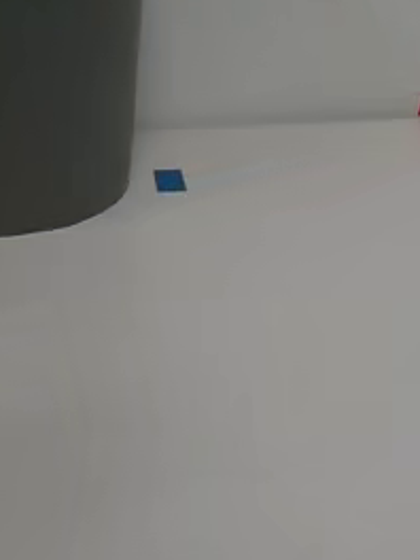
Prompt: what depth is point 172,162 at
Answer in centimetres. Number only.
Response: 57.3

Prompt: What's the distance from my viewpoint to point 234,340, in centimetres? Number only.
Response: 38.2

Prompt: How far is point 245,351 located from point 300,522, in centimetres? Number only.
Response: 10.0

